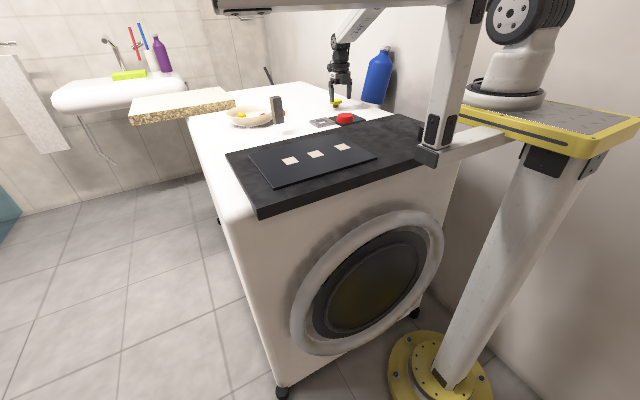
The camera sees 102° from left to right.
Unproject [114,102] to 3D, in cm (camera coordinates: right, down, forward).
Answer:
(-116.4, -55.2, 148.2)

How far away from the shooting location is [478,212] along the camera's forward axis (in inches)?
37.32

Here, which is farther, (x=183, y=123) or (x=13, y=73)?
(x=183, y=123)

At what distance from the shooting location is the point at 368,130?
814 mm

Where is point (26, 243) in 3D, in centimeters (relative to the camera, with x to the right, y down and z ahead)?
(-199.9, 29.6, 178.2)

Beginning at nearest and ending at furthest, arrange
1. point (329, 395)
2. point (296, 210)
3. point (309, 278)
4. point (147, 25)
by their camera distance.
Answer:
point (296, 210), point (309, 278), point (329, 395), point (147, 25)

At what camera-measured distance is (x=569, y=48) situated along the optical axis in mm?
608

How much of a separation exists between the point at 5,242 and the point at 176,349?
1.704 metres

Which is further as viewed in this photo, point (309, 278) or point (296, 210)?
point (309, 278)

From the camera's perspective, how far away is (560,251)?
752 mm

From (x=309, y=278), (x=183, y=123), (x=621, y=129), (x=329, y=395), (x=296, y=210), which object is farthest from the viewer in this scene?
(x=183, y=123)

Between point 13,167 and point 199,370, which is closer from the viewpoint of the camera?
point 199,370

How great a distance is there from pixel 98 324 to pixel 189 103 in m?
1.147

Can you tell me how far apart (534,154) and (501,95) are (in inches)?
4.53

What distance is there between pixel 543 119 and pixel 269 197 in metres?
0.486

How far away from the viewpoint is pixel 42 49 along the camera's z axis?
167.2cm

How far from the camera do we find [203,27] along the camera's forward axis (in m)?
2.001

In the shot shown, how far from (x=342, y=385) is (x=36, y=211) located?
103.85 inches

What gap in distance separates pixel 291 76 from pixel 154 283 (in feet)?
5.546

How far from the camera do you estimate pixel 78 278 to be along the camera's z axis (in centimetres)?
150.8

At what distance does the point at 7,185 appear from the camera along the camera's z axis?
1.916 meters

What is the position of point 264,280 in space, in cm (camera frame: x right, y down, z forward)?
(-13.7, 19.8, 64.4)

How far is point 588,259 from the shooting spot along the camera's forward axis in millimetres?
699
